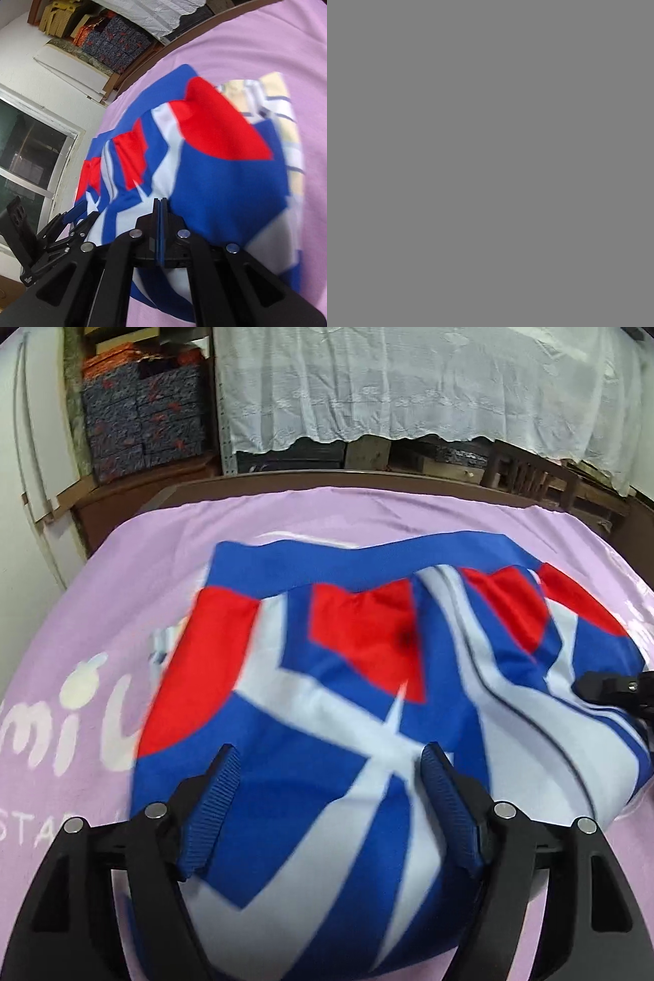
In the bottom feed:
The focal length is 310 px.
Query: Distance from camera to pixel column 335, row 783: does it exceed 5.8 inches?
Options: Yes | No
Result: No
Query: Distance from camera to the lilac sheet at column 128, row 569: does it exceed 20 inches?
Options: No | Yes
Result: No
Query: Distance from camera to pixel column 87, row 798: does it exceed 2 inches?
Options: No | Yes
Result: Yes
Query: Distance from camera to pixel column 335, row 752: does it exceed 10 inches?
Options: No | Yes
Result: No
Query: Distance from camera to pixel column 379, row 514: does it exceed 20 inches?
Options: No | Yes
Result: No
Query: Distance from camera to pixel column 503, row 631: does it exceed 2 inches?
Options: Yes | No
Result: Yes
